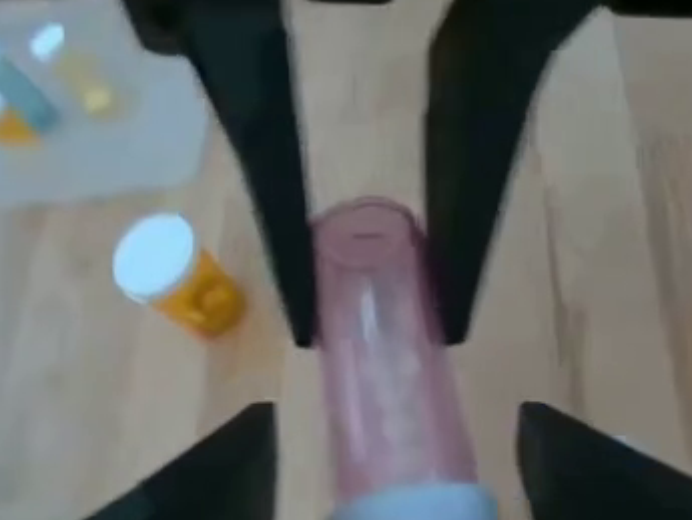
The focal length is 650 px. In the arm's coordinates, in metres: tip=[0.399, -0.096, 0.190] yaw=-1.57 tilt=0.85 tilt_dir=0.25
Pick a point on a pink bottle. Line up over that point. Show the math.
Pink bottle: at (414, 516)
Going straight down, the gripper lands at: (402, 435)
Error right in the picture: about 0.004 m
Error up in the picture: about -0.017 m
Picture right, in the arm's axes = (cos(yaw), sin(yaw)) = (cos(-1.57), sin(-1.57)) = (0.001, -1.000)
Picture up, in the arm's axes = (-sin(yaw), cos(yaw)) = (1.000, 0.001)
Move = error right * picture right + error up * picture up = 0.004 * (0.001, -1.000) + (-0.017) * (1.000, 0.001) = (-0.017, -0.004) m
Target = tip + move = (0.399, -0.096) + (-0.017, -0.004) = (0.382, -0.100) m
Distance to move = sqrt((-0.017)^2 + (-0.004)^2) = 0.017 m
Already lined up (within 0.02 m)? 0.017 < 0.02, so yes
